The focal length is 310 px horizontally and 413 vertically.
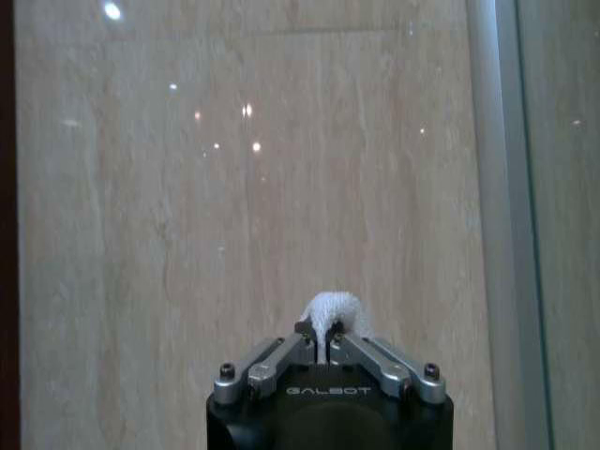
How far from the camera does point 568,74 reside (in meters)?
0.334

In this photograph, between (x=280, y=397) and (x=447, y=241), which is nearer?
(x=280, y=397)

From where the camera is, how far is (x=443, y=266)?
35.2 centimetres

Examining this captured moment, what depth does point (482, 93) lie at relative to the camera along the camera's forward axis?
1.124 feet

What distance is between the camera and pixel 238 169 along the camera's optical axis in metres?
0.353

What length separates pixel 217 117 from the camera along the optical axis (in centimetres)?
35.7

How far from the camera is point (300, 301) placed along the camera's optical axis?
346mm

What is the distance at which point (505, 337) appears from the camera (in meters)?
0.318

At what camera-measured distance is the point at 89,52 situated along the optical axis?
0.358 m

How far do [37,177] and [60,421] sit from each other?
20.7cm

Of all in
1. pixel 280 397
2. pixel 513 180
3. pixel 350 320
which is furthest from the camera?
pixel 513 180

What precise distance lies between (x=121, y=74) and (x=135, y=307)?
0.205 meters

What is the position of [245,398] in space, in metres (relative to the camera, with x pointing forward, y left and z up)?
(0.126, 0.025, -0.054)

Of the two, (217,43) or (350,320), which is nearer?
(350,320)

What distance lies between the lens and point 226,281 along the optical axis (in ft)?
1.132

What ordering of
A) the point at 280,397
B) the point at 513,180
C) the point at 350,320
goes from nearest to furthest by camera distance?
the point at 280,397
the point at 350,320
the point at 513,180

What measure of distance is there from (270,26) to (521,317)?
0.369 metres

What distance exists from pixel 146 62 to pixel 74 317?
0.235 m

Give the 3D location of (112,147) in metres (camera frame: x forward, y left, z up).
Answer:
(0.351, 0.224, 0.068)

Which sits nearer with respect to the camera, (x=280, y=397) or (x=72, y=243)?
(x=280, y=397)

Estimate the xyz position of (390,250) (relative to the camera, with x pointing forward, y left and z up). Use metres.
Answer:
(0.352, -0.099, -0.021)

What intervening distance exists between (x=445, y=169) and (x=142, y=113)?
36.0 centimetres

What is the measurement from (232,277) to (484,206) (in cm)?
28.7
